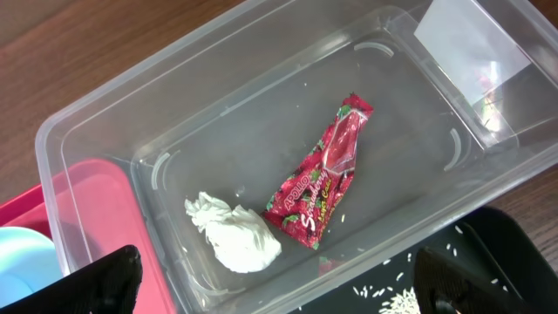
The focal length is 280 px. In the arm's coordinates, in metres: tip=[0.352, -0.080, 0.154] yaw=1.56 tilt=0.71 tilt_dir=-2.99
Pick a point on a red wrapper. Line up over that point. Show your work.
Red wrapper: pixel (305, 200)
Where the gripper would land: (300, 244)
Offset right in the image ≈ 0.005 m
Offset up in the image ≈ 0.037 m
Image right, in the arm's axes = (cos(yaw), sin(yaw)) = (cos(1.56), sin(1.56)) = (0.011, 1.000)
Image up, in the arm's axes = (-sin(yaw), cos(yaw)) = (-1.000, 0.011)
Move = offset right * image right + offset up * image up = 0.005 * (0.011, 1.000) + 0.037 * (-1.000, 0.011) = (-0.037, 0.005) m
Target = tip + move = (0.352, -0.080) + (-0.037, 0.005) = (0.315, -0.075) m
Distance to move = sqrt((-0.037)^2 + 0.005^2) = 0.037 m
Lined up before moving (within 0.02 m)? 0.037 >= 0.02, so no
